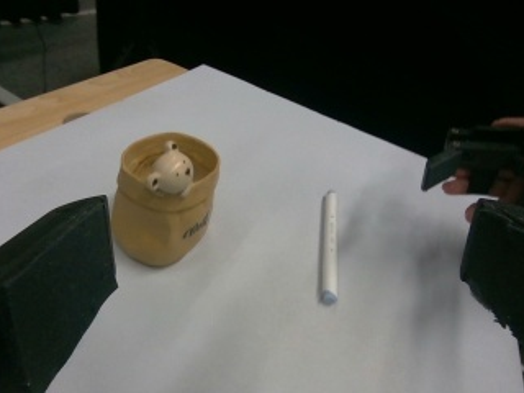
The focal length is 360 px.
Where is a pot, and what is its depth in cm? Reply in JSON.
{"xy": [162, 200], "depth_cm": 24.2}
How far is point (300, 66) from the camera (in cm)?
115.1
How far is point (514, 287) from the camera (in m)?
0.073
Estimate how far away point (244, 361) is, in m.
0.243
